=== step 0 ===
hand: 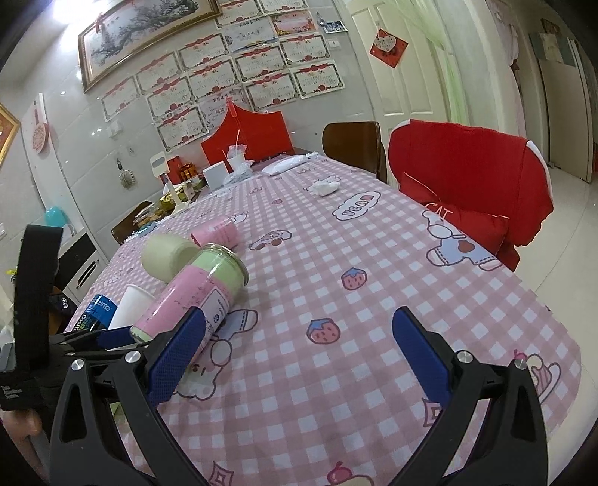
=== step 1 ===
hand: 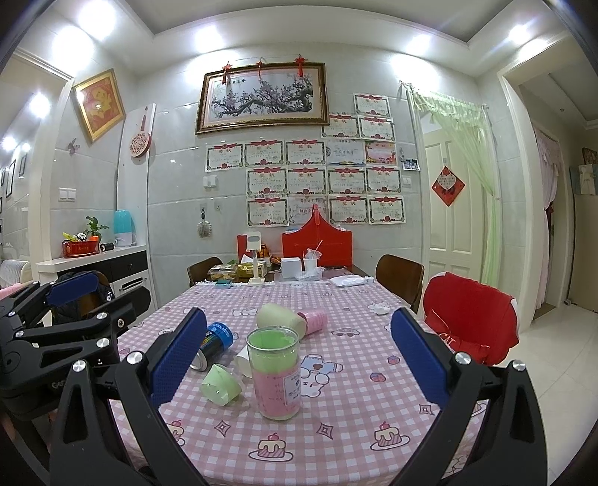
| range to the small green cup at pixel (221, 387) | 279 mm. |
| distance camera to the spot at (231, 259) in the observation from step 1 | 1541 mm. |
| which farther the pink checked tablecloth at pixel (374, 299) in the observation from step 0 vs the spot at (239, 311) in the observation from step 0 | The spot at (239, 311) in the observation from step 0. |
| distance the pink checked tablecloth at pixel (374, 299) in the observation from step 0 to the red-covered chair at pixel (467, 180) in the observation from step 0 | 375 mm. |
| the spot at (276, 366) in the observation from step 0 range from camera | 171 mm. |
